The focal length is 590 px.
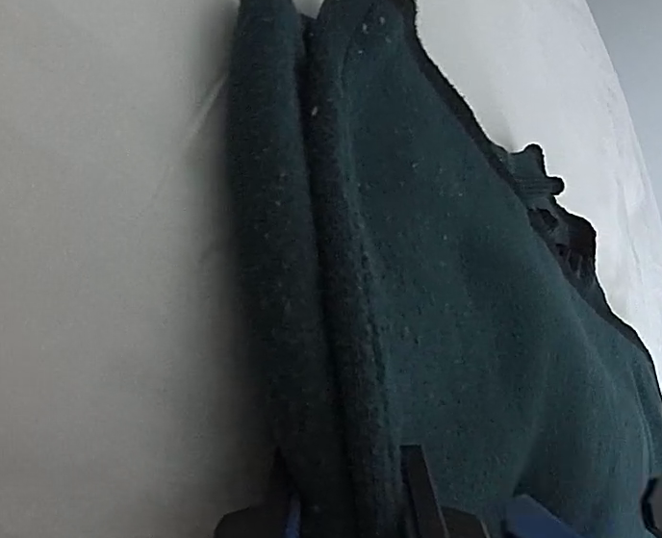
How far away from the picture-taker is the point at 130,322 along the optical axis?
0.108 meters

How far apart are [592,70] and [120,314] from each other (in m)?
0.874

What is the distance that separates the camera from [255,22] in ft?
0.478

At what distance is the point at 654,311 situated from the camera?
2.142ft

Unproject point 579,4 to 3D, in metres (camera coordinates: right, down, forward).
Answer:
(0.490, -0.536, 1.025)

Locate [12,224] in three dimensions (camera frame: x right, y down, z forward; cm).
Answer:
(-5.6, -0.9, 9.4)

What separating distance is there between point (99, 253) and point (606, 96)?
3.023ft

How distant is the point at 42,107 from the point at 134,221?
0.030 meters

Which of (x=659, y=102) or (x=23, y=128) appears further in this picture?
(x=659, y=102)

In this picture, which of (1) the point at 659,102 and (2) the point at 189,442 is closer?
(2) the point at 189,442

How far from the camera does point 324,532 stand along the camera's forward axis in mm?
105

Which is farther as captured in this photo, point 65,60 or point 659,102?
point 659,102

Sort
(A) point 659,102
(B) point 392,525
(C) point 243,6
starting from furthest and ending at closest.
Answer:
(A) point 659,102
(C) point 243,6
(B) point 392,525

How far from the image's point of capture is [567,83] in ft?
1.907

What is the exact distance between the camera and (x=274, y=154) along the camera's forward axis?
0.427 feet

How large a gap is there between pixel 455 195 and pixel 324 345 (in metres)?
0.099

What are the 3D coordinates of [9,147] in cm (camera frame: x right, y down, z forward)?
(-5.9, -2.3, 9.6)

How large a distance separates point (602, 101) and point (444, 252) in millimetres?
744

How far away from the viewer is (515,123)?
1.188 feet

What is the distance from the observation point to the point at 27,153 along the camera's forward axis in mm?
99

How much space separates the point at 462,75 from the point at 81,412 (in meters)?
0.272

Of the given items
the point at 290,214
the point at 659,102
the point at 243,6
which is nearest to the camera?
the point at 290,214

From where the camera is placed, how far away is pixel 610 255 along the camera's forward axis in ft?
1.673
